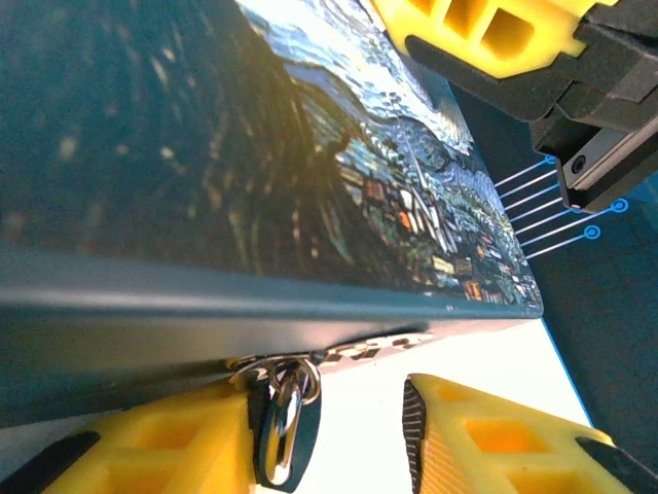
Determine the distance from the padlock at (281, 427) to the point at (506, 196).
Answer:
566 millimetres.
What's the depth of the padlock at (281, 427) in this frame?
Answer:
74 millimetres.
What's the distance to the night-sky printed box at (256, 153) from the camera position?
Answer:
64 millimetres.
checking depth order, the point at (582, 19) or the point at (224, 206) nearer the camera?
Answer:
The point at (224, 206).
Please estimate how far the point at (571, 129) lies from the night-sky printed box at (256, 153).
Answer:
105 millimetres.
